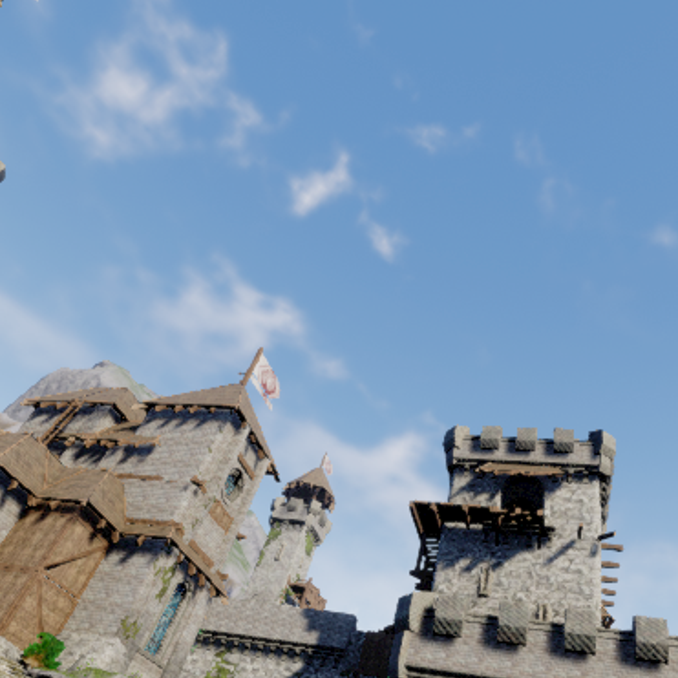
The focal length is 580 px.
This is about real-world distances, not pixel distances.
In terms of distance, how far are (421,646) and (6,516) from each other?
20.8 m

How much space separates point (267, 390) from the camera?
46.4 meters

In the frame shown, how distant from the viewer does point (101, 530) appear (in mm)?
30828

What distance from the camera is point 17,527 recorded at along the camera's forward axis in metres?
30.0

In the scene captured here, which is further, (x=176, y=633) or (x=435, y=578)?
(x=435, y=578)

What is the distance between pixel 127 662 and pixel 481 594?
1871cm

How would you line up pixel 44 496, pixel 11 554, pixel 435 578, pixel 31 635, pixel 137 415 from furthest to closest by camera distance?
pixel 137 415
pixel 435 578
pixel 44 496
pixel 11 554
pixel 31 635

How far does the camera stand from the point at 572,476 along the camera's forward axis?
36.2 m

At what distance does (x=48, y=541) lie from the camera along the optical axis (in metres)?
28.7

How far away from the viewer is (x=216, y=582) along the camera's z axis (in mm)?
33883

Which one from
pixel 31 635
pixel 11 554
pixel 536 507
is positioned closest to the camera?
pixel 31 635

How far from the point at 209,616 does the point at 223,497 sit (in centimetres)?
1511

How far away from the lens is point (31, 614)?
1063 inches

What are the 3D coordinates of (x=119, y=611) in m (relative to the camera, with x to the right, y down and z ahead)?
(-10.25, 13.24, 28.25)

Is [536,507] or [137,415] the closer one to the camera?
[536,507]

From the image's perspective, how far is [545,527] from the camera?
33.5 meters

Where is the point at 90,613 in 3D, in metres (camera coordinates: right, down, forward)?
(-11.71, 13.44, 28.66)

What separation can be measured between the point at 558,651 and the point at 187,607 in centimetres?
1975

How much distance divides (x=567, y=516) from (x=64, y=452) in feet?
103

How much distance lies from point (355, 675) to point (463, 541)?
40.7 ft

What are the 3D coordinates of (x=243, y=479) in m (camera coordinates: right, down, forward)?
(-5.72, 9.21, 37.34)

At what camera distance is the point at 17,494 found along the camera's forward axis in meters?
30.4

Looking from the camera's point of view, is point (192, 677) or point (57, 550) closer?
point (57, 550)
